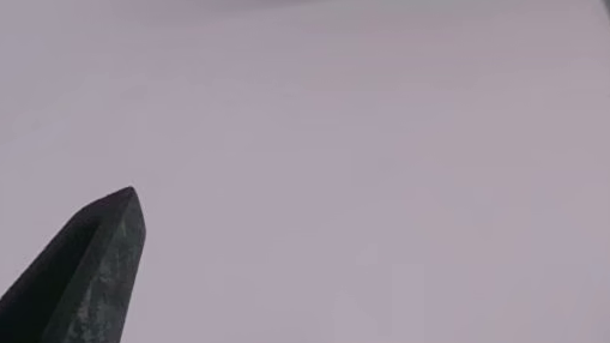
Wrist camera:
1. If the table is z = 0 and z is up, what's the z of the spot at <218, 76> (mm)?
0 mm
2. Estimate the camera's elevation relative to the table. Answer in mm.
316 mm
